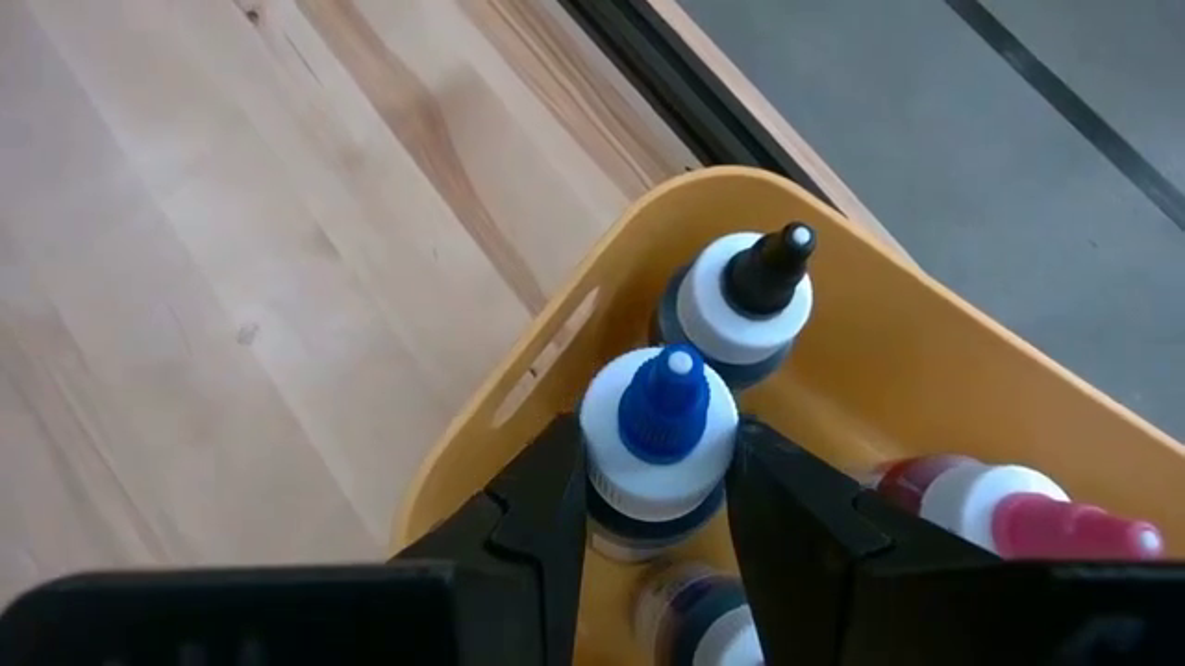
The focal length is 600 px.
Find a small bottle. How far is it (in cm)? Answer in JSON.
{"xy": [737, 298], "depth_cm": 12.1}
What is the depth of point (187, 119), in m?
0.236
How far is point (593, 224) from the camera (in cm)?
23.8
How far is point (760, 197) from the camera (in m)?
0.163
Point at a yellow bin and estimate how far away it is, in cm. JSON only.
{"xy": [911, 380], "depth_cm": 18.6}
